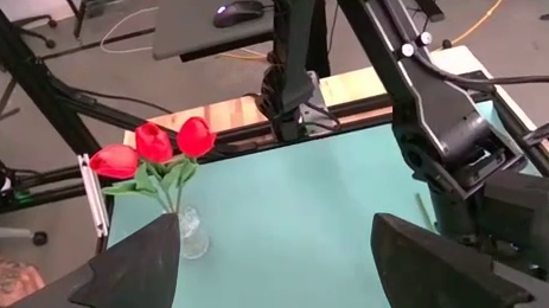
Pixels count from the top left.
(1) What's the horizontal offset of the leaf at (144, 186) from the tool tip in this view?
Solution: Relative to the jaws, the side-to-side position of the leaf at (144, 186) is 129 mm to the left.
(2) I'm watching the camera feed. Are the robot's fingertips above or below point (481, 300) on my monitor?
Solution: In the photo, the robot's fingertips are above point (481, 300).
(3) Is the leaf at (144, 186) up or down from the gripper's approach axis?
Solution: For pointing at the leaf at (144, 186), the required vertical shift in the end effector's frame is down.
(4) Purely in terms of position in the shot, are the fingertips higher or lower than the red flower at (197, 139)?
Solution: In the shot, the fingertips appear lower than the red flower at (197, 139).
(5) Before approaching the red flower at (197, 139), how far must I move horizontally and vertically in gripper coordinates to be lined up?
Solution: Aligning the claw with the red flower at (197, 139) in the tool frame takes 59 mm to the left and 50 mm down.
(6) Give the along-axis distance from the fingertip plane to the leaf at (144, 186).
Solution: The fingertips would draw even with the leaf at (144, 186) after a forward move of 302 mm.
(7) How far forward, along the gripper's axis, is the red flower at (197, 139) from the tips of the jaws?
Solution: Depth-wise, along the approach, the red flower at (197, 139) lies in front of the fingers by 253 mm.
